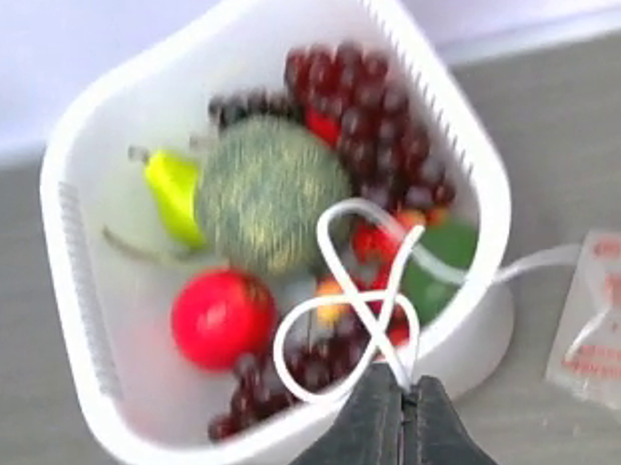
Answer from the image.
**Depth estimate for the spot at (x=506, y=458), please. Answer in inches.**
19.6 inches

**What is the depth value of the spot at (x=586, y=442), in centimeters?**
47.8 centimeters

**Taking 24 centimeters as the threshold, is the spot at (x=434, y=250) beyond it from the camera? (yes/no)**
yes

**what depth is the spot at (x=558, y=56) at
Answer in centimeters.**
63.9 centimeters

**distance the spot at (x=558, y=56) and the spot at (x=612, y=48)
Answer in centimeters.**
4.4 centimeters

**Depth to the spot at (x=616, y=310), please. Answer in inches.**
19.1 inches

